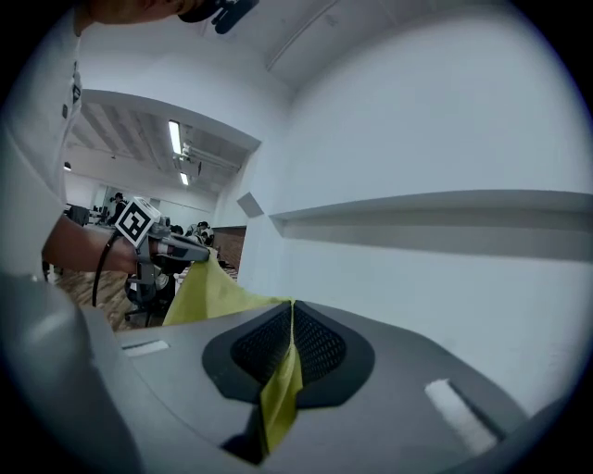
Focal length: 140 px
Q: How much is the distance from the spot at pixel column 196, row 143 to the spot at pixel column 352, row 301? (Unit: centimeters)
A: 425.4 centimeters.
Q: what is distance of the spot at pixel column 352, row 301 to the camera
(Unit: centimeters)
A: 58.1 centimeters.
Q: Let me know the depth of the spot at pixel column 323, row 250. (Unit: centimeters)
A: 78.5 centimeters.
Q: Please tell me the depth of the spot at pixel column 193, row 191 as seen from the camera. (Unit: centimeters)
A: 523.9 centimeters.
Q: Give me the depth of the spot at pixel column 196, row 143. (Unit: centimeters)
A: 265.7 centimeters.
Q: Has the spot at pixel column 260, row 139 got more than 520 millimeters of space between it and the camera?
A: Yep.
